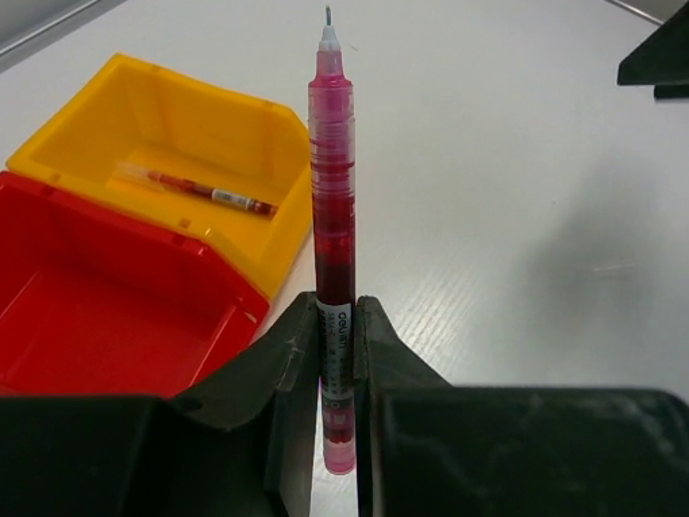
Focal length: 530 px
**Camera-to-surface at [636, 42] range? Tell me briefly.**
Around 22.2in.

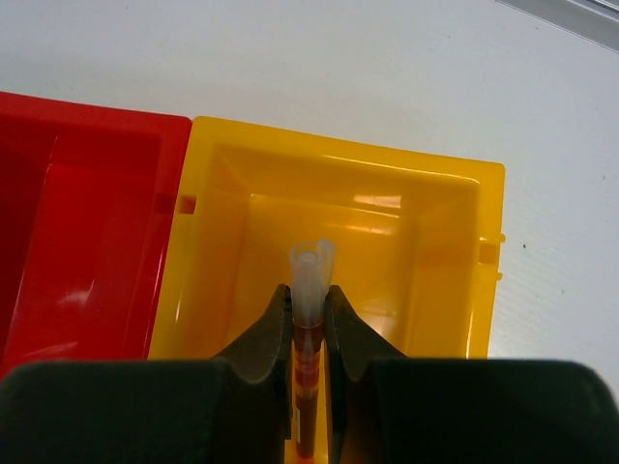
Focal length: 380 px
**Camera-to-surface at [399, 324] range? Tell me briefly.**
Around 8.1in.

